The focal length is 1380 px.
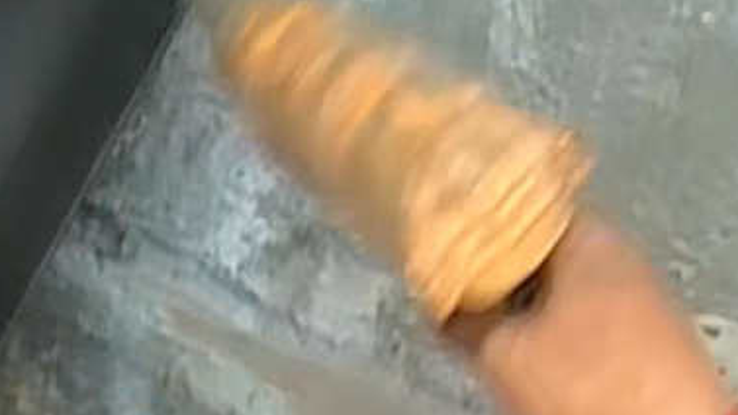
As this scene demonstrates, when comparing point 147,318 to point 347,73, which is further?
point 147,318

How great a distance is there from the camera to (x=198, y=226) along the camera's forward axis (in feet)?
3.806

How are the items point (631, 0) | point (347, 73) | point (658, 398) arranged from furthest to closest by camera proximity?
point (631, 0) > point (347, 73) > point (658, 398)

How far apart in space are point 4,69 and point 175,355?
55.1 cm

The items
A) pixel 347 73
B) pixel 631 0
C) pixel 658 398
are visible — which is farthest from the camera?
pixel 631 0

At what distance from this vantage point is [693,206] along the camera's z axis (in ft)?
3.672

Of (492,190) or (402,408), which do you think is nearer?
(492,190)

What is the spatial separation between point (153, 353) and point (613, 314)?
2.519 feet

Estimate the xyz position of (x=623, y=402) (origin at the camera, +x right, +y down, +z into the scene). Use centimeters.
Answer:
(8.3, 6.3, 45.2)

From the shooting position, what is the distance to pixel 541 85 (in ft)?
3.648

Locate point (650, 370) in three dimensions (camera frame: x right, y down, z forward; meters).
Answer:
(0.092, 0.053, 0.452)

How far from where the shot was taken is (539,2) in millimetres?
1105

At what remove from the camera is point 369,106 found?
1.588 feet

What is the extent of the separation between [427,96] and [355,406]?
0.715 m

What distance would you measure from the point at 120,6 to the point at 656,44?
54.1cm

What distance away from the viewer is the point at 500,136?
0.452m

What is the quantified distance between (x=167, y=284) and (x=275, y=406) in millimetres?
136

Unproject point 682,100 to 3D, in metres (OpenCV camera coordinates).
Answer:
(0.251, -0.085, 1.102)

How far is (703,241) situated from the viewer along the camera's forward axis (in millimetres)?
1123

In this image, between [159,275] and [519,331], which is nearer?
[519,331]

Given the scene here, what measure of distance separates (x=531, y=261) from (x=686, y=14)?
0.669m

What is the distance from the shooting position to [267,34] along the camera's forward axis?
54.1 centimetres

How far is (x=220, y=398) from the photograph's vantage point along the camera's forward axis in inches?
46.50
